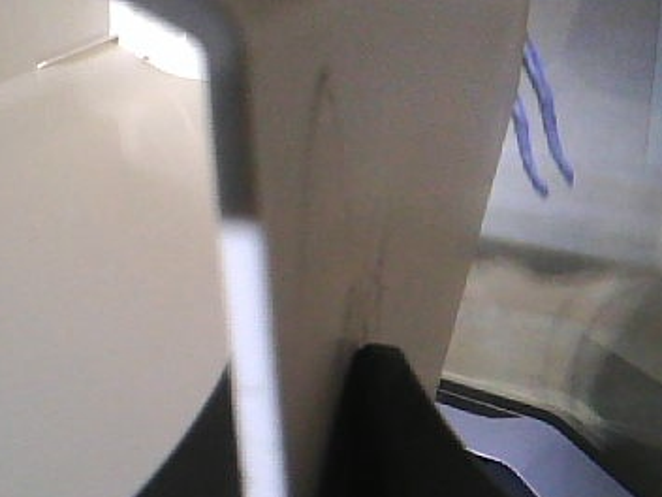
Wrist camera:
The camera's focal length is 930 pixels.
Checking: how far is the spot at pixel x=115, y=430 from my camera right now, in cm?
28.3

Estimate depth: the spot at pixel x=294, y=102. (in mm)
82

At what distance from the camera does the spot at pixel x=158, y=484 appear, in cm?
8.5

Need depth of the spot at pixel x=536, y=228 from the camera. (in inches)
30.3

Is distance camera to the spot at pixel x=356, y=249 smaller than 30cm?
Yes.

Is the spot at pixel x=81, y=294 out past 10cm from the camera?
Yes.

